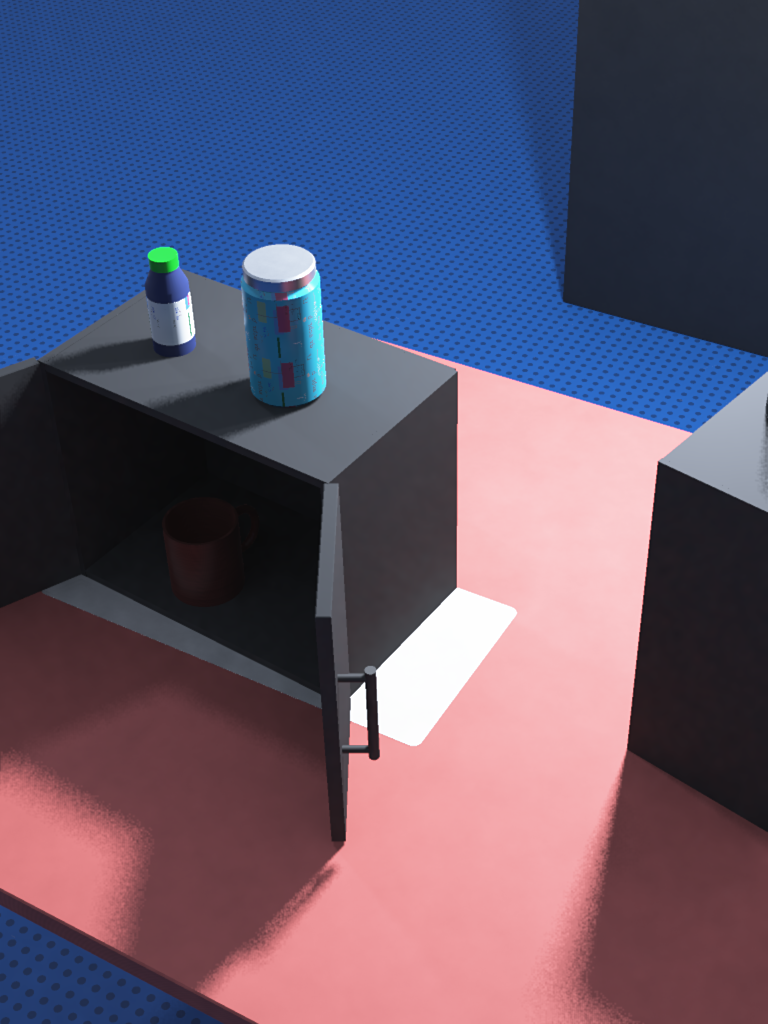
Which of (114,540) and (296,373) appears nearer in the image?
(296,373)

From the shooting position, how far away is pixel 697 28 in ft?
9.745

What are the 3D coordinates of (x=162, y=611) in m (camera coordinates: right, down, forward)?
(-0.254, 0.114, 1.769)

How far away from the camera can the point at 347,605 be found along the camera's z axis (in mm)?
1584

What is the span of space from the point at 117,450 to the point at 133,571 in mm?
144

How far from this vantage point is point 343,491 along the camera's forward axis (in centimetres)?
149.3

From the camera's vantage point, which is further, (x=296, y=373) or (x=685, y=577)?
(x=296, y=373)

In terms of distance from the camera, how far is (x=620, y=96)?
3136 millimetres

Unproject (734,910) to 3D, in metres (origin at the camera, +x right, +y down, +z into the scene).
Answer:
(0.326, 0.371, 1.440)

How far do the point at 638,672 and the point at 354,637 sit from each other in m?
0.300

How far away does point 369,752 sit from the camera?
57.72 inches

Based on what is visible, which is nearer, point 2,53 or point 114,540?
point 114,540

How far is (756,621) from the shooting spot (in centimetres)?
137.6

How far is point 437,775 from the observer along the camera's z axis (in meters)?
1.577

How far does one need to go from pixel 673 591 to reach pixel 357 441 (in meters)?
0.337

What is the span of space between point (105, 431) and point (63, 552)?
0.501 feet

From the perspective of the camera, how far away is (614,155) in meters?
3.220

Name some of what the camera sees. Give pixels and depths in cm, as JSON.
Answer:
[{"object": "bottle", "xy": [169, 305], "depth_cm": 159.9}]
